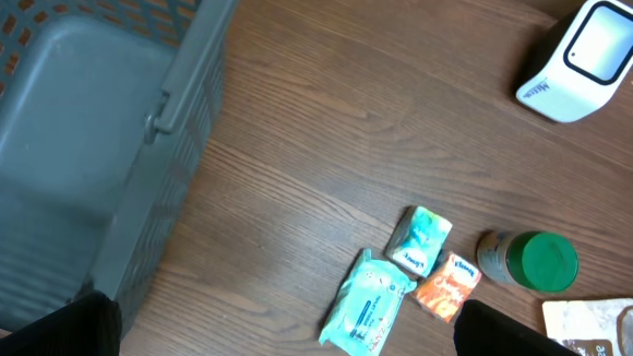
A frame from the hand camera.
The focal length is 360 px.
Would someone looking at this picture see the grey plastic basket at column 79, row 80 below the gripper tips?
no

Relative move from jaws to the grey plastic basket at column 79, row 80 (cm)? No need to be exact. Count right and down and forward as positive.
(-25, 0, 37)

